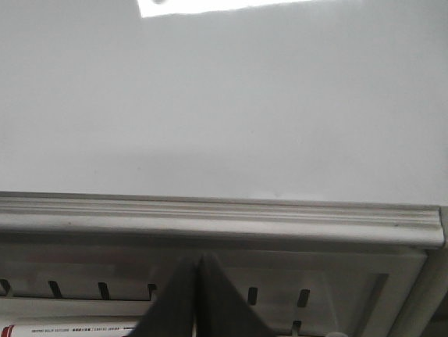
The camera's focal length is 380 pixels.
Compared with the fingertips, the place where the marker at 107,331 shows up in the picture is lower.
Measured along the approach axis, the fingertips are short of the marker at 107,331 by 14.5cm.
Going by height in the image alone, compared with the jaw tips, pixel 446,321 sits lower.
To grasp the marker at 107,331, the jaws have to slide left.
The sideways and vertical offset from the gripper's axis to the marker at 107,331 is 7.3cm to the left and 14.9cm down.
